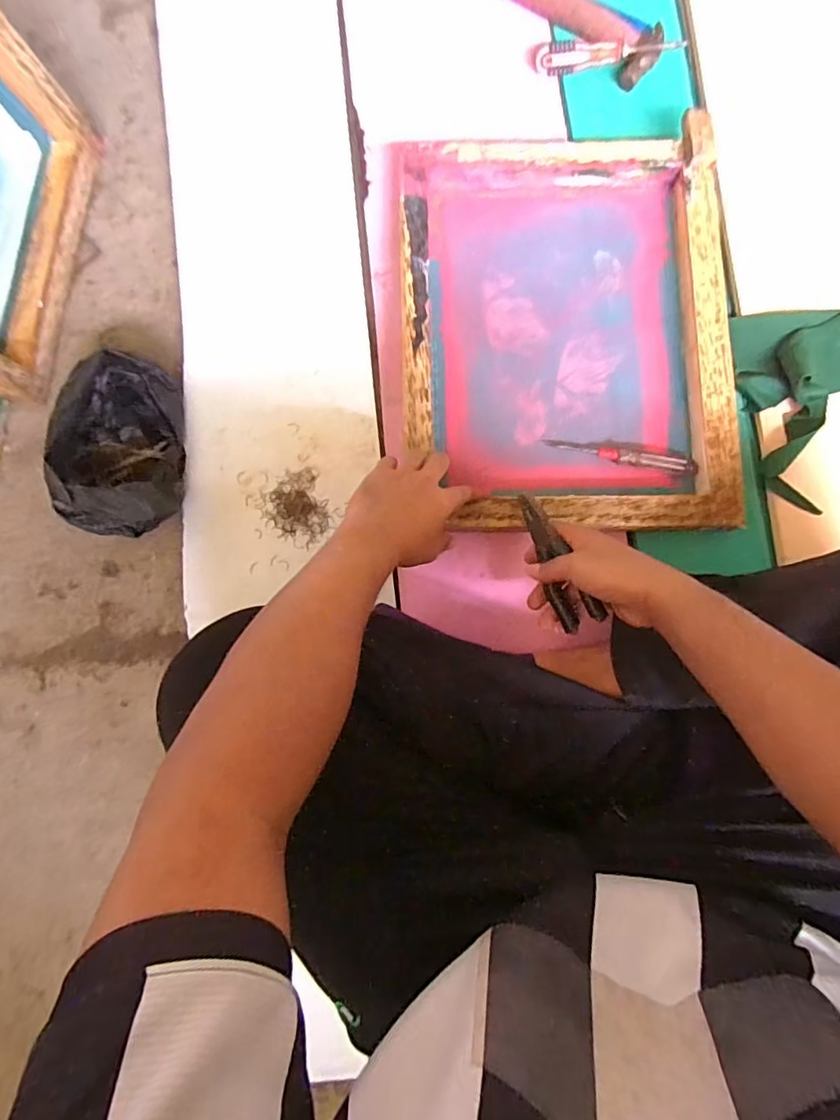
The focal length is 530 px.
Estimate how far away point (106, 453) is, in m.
0.55
